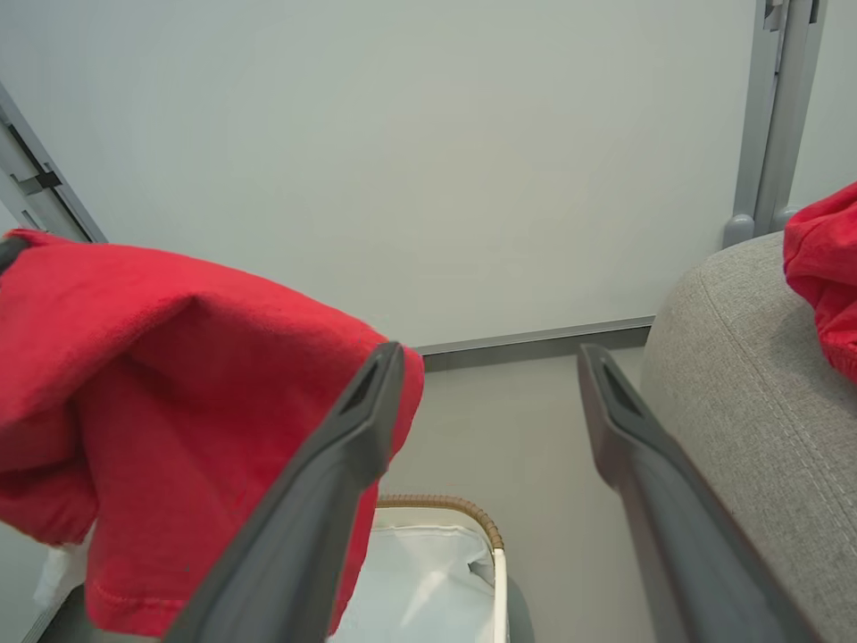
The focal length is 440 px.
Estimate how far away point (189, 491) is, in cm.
18.1
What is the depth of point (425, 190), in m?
0.606
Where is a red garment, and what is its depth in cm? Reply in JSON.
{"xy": [145, 393], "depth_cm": 17.2}
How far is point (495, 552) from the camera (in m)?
0.380
